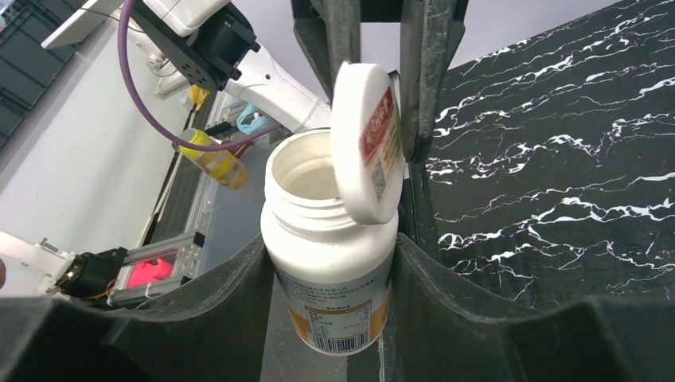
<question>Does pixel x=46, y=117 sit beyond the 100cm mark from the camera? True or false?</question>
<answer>true</answer>
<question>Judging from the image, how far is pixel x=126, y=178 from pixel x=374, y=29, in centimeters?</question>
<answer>214.3cm</answer>
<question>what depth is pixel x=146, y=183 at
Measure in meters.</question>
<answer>2.397m</answer>
